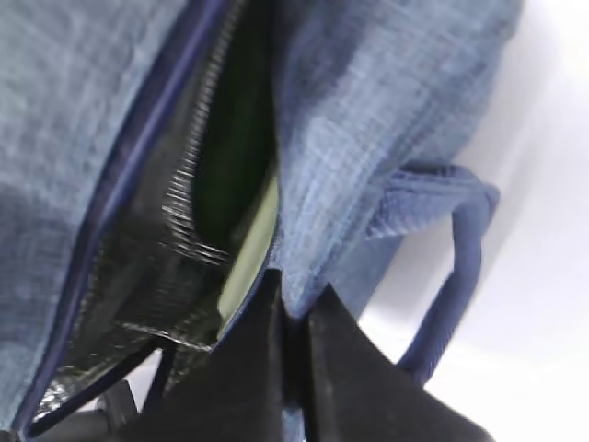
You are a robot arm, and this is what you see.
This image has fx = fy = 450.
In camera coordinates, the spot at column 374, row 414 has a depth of 0.061 m.
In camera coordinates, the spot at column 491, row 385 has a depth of 0.217 m.
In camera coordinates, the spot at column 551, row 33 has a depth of 0.207 m.
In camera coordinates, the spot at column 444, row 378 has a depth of 0.237 m.
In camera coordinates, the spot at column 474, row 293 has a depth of 0.227 m.
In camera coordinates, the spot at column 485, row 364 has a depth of 0.220 m.
